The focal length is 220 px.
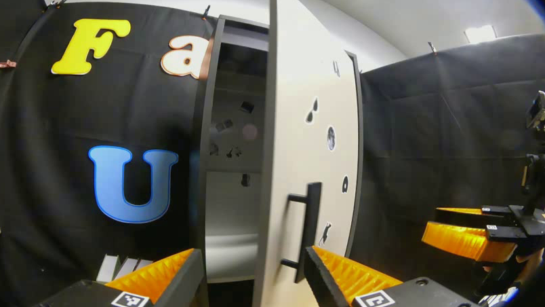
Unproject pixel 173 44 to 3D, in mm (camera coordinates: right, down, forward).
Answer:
(-420, -541, 765)

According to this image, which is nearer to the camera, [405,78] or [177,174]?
[177,174]

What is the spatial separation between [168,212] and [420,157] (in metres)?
1.319

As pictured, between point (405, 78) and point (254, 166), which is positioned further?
point (405, 78)

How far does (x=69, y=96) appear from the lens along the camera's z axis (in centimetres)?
49.4

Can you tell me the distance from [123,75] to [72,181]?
0.487m

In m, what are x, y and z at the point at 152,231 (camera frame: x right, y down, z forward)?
(-0.438, 0.333, 0.669)

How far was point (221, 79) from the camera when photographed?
0.694m

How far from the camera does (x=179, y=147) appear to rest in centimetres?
76.4

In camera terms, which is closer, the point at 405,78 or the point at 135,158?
the point at 135,158

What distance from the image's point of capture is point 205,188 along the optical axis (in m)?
0.366

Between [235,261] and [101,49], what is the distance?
96.1 centimetres

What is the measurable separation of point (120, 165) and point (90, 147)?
0.138 m

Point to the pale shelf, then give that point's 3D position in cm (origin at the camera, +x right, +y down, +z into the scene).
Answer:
[226,244], at (-12.9, 30.5, 58.0)

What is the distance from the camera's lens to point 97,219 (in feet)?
1.808

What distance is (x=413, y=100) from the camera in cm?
110.5

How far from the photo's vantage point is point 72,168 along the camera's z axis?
20.06 inches

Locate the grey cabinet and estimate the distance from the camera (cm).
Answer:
[213, 172], 66.1 cm

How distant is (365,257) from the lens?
3.884ft
